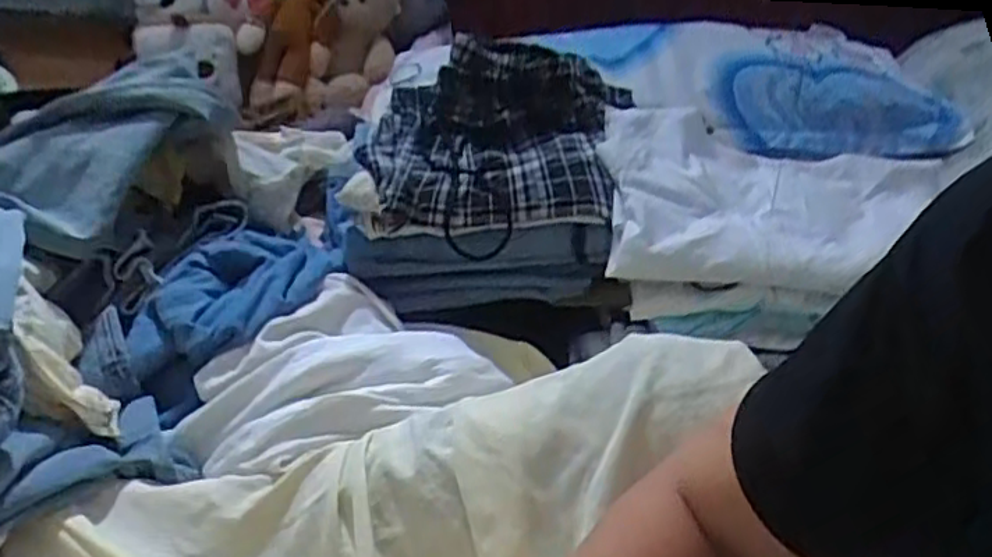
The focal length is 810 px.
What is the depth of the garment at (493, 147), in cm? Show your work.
Opposite edges: (354, 153), (596, 153)
Real size: about 23.8 cm
Apparent size = 596 - 354 = 242 px
Depth = focal length * real size / apparent size = 810 * 23.8 / 242 = 79.7 cm
